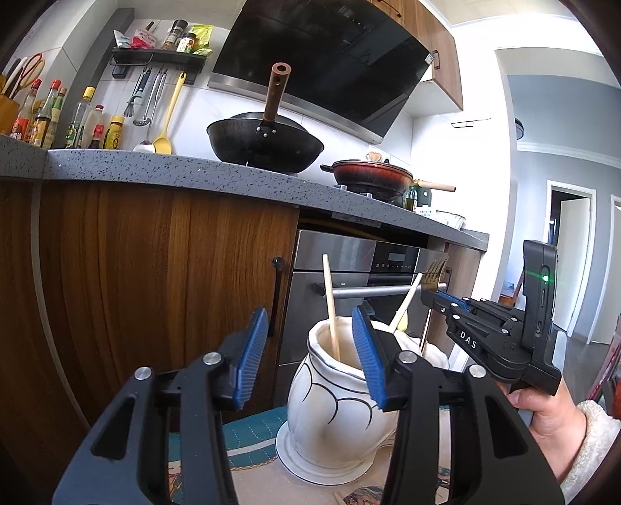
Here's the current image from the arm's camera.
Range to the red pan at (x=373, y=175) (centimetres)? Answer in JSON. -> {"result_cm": 77.4}
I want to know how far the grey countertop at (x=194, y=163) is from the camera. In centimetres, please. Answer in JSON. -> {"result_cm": 28.7}
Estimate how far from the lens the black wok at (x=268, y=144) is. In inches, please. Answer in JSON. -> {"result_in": 21.5}
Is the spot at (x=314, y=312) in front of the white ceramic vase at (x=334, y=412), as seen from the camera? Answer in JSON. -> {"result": false}
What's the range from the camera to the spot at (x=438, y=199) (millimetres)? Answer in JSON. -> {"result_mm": 1195}
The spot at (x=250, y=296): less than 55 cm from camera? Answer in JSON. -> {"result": true}
